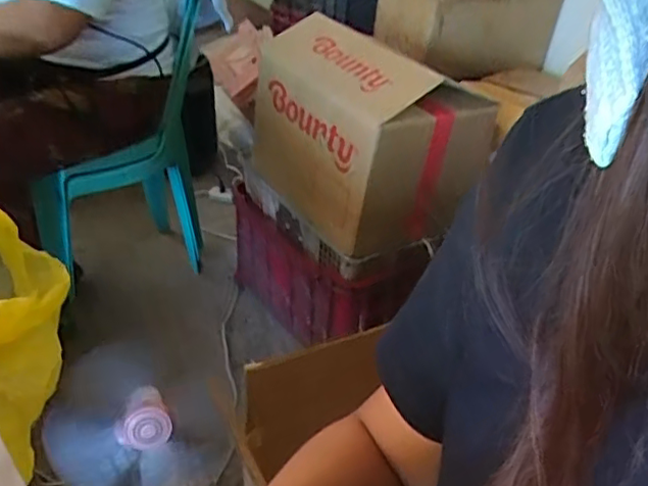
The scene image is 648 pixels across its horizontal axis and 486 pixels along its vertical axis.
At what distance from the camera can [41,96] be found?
1245 millimetres

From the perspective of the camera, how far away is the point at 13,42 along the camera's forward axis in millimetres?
1085

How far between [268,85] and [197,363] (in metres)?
0.601

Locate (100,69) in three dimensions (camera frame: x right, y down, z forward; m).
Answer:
(-0.441, -0.341, 1.219)

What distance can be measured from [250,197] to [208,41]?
0.714 meters

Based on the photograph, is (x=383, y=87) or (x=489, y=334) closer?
(x=489, y=334)

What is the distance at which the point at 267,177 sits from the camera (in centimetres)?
122.9

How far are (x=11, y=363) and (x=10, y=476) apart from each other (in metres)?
0.218

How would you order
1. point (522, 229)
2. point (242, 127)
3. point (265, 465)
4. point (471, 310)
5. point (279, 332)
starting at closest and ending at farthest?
point (522, 229) → point (471, 310) → point (265, 465) → point (279, 332) → point (242, 127)

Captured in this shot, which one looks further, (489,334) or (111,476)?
(111,476)

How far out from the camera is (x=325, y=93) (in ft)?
3.892

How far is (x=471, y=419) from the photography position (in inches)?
11.19

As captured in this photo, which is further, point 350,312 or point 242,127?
point 242,127

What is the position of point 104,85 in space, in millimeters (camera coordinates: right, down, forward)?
(-433, -311, 1220)

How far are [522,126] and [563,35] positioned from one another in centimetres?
174.4

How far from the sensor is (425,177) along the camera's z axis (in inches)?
46.51

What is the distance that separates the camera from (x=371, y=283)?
127.7 centimetres

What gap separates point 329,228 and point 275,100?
30.5cm

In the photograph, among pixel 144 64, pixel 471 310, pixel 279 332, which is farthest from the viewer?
pixel 279 332

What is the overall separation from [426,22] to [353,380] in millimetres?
1038

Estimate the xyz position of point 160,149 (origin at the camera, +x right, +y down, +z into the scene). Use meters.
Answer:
(-0.378, -0.216, 1.431)

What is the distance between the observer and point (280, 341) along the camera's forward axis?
162.2cm

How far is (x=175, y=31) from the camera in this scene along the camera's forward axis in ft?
4.281
